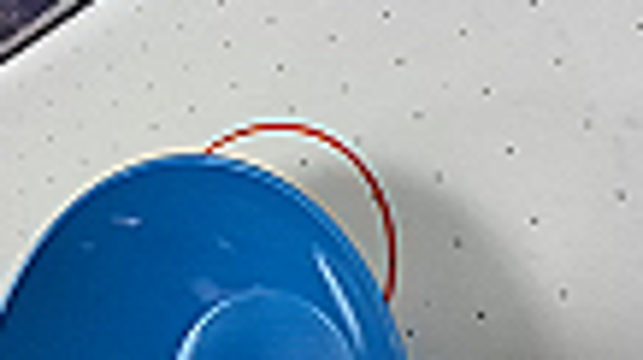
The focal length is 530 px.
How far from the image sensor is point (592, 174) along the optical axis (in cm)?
16.3

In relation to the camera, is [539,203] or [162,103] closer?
[539,203]

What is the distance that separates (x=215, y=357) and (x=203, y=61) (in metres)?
0.13

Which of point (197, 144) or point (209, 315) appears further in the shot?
point (197, 144)

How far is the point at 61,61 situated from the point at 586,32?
27.1cm

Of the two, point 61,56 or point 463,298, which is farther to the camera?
point 61,56

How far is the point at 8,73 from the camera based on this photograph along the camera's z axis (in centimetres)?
33.2

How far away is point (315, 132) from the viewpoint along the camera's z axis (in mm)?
211

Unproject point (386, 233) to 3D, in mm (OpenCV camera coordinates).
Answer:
(22, 19, 184)

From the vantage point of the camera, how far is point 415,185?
0.19 meters

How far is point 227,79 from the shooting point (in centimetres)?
24.1

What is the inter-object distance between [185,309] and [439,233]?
101 millimetres

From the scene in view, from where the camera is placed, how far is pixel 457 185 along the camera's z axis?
0.591 ft

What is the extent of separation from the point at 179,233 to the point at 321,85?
0.265ft

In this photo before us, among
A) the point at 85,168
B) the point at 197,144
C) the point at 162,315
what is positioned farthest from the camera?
the point at 85,168

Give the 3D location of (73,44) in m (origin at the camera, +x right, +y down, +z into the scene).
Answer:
(-0.142, -0.078, 0.306)

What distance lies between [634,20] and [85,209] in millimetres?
188

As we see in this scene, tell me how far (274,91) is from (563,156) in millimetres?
116

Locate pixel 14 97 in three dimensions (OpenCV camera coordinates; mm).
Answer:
(-186, -50, 321)

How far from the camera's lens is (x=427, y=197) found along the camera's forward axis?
0.18m

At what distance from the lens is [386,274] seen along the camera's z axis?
18.2 cm

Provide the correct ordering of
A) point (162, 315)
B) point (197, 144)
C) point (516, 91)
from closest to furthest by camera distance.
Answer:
1. point (516, 91)
2. point (162, 315)
3. point (197, 144)

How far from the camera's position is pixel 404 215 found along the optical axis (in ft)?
0.61
